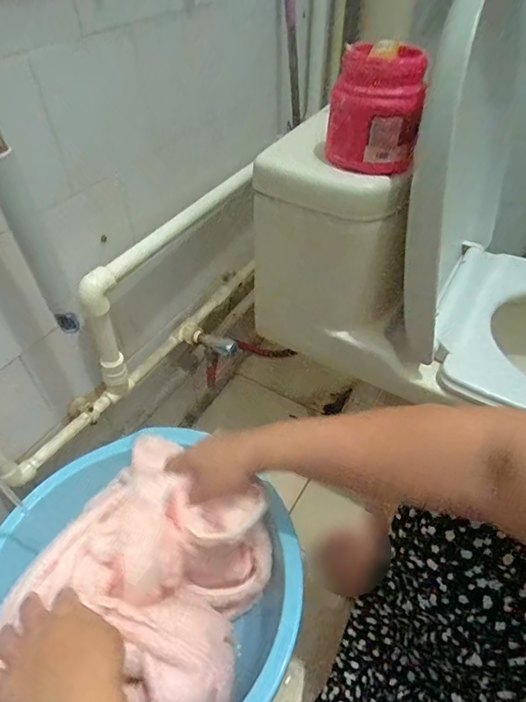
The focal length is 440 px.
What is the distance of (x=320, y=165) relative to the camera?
51.8cm

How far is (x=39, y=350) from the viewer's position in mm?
592

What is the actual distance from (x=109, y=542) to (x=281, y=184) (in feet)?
1.46

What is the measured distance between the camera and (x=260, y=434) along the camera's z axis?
1.371ft

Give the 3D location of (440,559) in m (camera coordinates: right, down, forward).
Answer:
(0.163, 0.192, 0.410)

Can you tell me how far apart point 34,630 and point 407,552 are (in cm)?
33.5

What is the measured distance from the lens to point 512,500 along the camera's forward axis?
0.32m

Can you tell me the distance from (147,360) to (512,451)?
1.984 ft

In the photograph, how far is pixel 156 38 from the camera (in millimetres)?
638

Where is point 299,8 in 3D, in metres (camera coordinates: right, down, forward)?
(0.072, -0.671, 0.872)

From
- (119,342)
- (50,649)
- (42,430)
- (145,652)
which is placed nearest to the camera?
(50,649)

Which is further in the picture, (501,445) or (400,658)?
(400,658)

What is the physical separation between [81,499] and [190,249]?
45.0 cm

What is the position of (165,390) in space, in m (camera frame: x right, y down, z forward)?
(-0.192, 0.079, 0.878)

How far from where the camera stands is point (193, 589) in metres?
0.52

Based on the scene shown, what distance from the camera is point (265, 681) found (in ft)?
1.35

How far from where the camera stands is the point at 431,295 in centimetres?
55.6

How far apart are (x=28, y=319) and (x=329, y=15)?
0.85 meters

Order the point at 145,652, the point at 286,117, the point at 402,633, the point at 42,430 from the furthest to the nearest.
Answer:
1. the point at 286,117
2. the point at 42,430
3. the point at 402,633
4. the point at 145,652

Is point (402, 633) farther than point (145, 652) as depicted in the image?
Yes

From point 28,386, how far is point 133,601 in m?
0.32

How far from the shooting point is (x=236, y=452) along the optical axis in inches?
16.92

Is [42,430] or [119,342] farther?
[119,342]
